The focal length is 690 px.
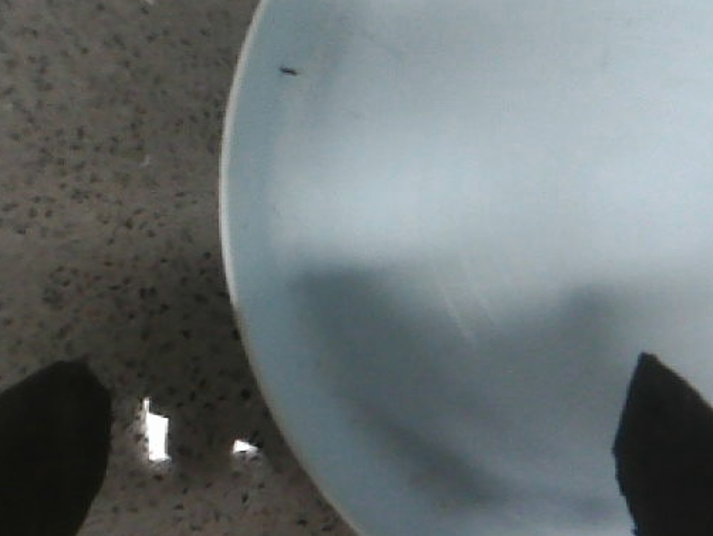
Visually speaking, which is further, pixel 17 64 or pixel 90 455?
pixel 17 64

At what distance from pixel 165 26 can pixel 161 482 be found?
0.332ft

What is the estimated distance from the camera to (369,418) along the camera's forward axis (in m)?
0.150

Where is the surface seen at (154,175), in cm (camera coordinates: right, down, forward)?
(-4.5, -2.1, 15.6)

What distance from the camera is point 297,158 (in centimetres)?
15.1

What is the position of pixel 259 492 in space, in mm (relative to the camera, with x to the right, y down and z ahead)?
(-21, 49, 155)

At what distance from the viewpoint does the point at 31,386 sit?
85 mm

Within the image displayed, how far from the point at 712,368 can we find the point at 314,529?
3.68 inches

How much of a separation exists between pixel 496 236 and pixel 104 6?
10.1cm

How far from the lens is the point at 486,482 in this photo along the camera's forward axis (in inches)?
5.95

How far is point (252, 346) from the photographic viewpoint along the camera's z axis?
144 millimetres

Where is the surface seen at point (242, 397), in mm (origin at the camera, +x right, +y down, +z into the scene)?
(-25, 29, 155)

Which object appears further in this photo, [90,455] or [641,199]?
[641,199]

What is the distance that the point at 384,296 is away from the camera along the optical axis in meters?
0.154

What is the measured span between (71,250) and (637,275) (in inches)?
4.91

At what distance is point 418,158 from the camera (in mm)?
154

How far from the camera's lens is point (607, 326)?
0.152 m

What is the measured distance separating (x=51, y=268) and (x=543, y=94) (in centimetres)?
11.5

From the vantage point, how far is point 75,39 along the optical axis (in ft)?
0.516

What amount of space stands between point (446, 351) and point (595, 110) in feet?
0.205

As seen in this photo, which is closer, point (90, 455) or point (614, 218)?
point (90, 455)
